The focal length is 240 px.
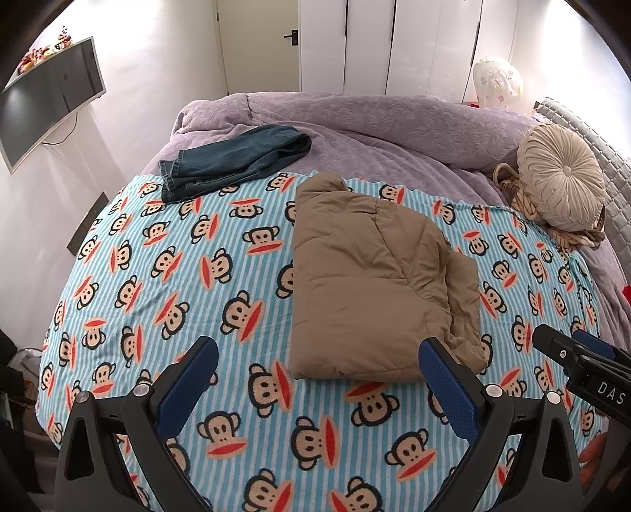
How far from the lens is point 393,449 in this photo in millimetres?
273

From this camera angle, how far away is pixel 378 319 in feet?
0.912

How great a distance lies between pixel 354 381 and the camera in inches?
13.48

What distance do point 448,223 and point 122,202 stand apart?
0.910 meters

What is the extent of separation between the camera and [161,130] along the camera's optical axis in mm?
1417

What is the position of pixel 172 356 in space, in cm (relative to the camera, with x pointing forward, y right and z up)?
(34.3, -24.7, -14.7)

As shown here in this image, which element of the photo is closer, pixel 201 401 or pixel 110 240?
pixel 201 401

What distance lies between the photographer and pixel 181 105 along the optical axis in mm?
1548

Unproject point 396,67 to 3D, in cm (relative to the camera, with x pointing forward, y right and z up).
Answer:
(145.4, 66.8, 171.4)

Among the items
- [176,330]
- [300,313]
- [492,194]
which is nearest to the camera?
[300,313]

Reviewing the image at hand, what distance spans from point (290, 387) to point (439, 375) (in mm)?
291

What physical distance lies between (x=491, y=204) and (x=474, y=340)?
1.738ft

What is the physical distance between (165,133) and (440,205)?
2042 mm

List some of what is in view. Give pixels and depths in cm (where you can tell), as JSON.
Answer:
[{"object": "purple quilt", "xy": [375, 126], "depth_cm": 71.5}, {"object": "wall screen", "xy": [51, 99]}, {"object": "round beige cushion", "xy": [560, 177]}, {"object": "monkey-print blanket", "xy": [178, 284], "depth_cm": 41.6}, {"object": "tan padded jacket", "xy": [367, 276], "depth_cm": 32.1}]

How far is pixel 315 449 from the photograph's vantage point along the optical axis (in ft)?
0.908

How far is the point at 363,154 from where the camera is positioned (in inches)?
27.20

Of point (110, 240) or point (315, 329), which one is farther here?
point (110, 240)

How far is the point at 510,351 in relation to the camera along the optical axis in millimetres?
350
